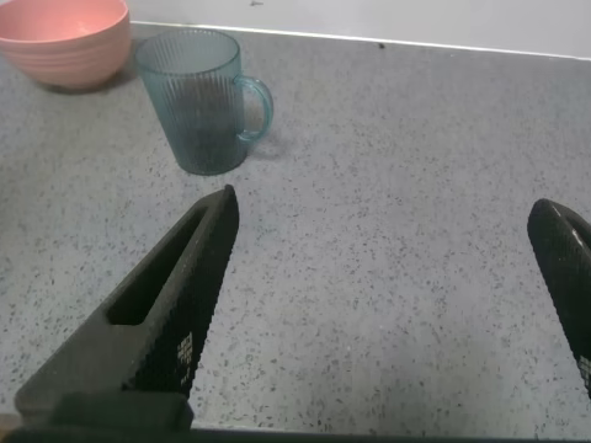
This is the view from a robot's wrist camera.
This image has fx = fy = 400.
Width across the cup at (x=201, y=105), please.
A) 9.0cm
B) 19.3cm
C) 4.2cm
A) 9.0cm

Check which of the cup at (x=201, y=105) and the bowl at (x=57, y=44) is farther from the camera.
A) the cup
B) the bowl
B) the bowl

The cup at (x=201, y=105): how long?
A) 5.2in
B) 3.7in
A) 5.2in

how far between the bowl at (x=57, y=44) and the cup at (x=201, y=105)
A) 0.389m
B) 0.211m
B) 0.211m

